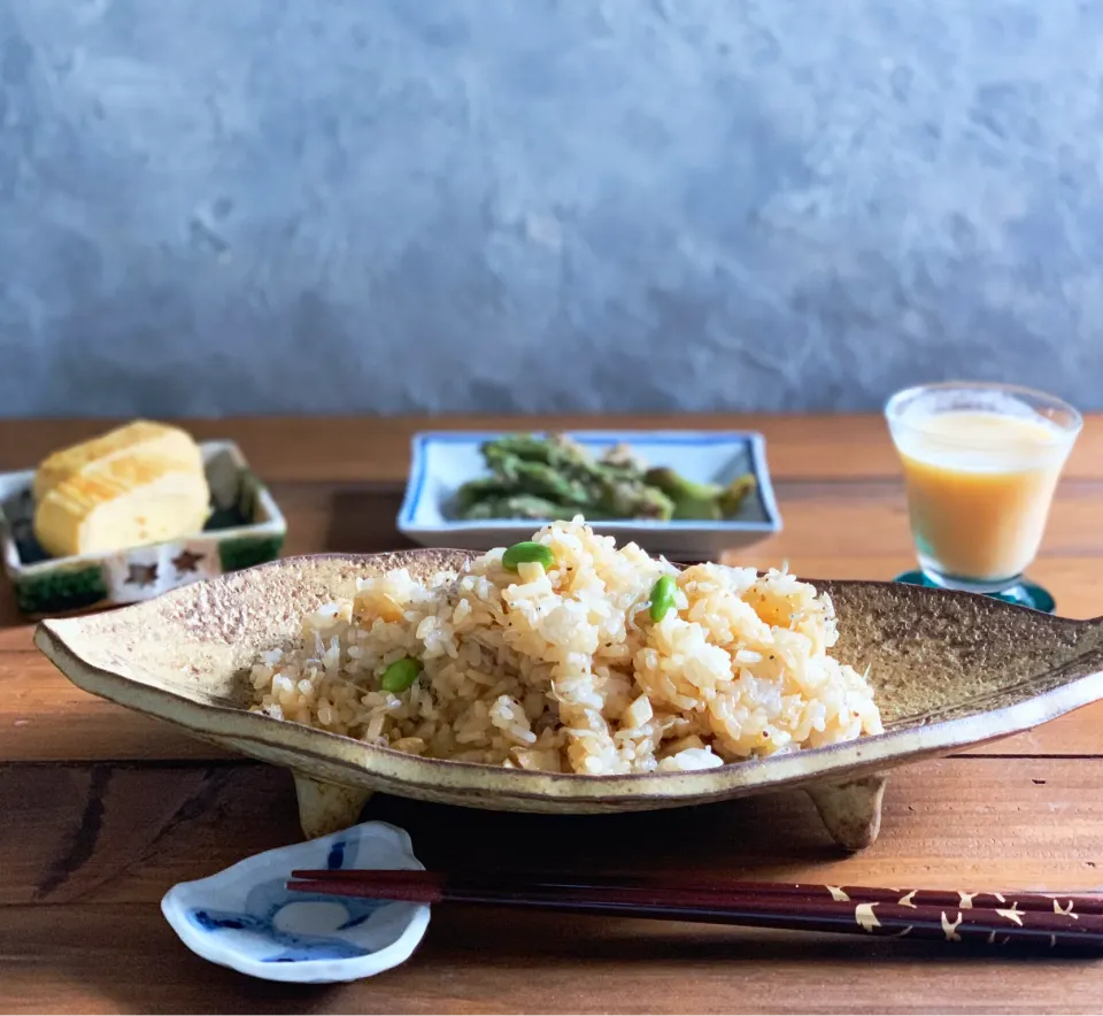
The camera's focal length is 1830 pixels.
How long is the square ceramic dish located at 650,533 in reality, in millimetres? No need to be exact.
148
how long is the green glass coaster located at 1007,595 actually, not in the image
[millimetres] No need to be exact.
58
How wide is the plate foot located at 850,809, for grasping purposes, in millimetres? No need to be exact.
22
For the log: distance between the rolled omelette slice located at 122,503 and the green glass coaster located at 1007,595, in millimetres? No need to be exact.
326
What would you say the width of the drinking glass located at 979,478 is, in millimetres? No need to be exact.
76
